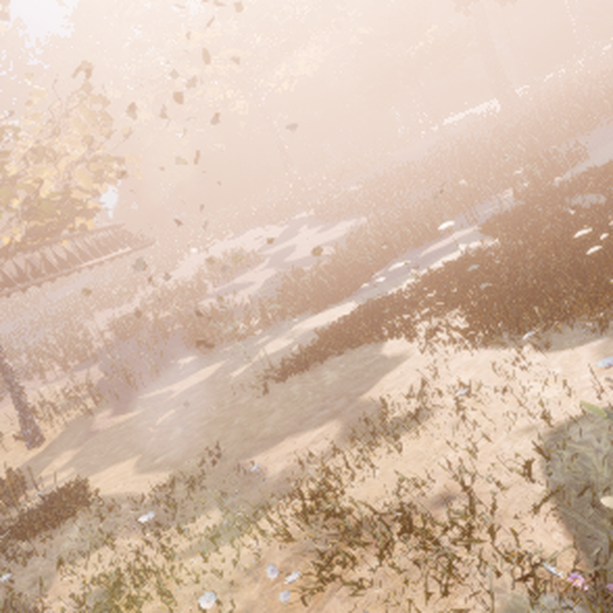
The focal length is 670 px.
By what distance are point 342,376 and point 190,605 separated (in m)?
7.54

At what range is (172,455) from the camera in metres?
17.0

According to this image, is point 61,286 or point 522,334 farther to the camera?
point 61,286

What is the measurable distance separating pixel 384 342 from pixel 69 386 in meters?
20.1

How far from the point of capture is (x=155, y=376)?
2897 cm

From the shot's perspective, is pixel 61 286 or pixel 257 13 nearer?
pixel 257 13

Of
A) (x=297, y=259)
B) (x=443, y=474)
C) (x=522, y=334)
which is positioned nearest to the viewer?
(x=443, y=474)

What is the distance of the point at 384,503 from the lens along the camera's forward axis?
31.5 ft

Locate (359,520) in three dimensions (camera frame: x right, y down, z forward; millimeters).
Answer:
(624, 2901, 9676)

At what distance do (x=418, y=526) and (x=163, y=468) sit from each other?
9060mm

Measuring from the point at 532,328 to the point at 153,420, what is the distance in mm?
13137

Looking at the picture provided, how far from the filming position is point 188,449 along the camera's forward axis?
667 inches

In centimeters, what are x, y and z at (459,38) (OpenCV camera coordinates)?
(1235, -2274, 5891)

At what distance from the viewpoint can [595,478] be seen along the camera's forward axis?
830 centimetres

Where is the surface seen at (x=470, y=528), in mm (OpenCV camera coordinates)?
(1722, 2460, 8183)

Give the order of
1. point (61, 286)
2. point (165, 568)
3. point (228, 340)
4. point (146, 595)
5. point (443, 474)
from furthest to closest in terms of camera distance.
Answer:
point (61, 286) > point (228, 340) > point (165, 568) > point (146, 595) > point (443, 474)

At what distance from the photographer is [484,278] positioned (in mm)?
17158

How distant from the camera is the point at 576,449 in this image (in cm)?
853

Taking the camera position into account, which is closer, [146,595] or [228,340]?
[146,595]

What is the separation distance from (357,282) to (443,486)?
18.9 metres

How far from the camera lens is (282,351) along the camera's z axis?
2258 cm

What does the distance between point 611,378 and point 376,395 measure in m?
5.43

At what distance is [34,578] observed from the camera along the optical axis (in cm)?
1296
